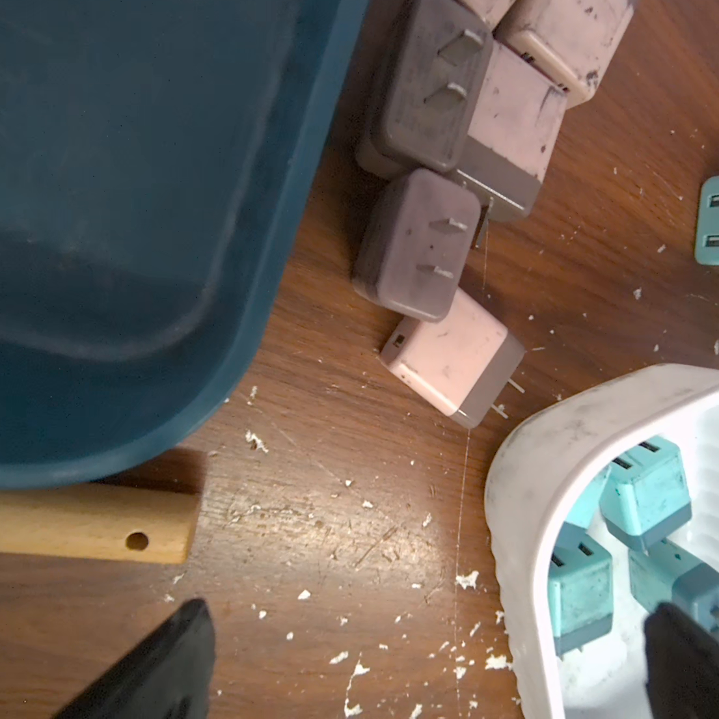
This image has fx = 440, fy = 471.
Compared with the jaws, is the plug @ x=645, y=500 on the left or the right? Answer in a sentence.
The lateral correction needed for the plug @ x=645, y=500 is to the right.
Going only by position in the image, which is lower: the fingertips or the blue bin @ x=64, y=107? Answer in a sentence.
In the image, the fingertips appear lower than the blue bin @ x=64, y=107.
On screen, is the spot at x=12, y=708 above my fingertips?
No.
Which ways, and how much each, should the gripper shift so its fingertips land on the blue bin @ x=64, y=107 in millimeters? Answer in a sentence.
Reaching the blue bin @ x=64, y=107 means the fingers travel 110 mm left, 89 mm up and 88 mm forward.
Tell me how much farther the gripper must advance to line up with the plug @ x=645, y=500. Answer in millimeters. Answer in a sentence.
The forward offset of the plug @ x=645, y=500 from the gripper's fingertips along the gripper's axis is 102 mm.
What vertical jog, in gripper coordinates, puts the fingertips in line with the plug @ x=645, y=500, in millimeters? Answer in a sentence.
For the arm to point straight at the plug @ x=645, y=500, its up/down shift in the tool frame is 77 mm down.
